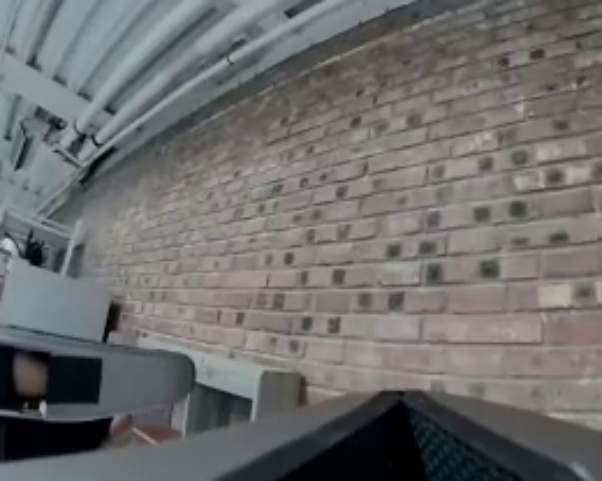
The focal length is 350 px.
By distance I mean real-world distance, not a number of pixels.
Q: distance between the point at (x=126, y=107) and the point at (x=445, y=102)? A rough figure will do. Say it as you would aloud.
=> one hundred eighty-four centimetres
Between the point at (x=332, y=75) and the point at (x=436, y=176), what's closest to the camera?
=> the point at (x=436, y=176)
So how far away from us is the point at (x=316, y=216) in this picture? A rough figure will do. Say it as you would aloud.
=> ninety-six centimetres
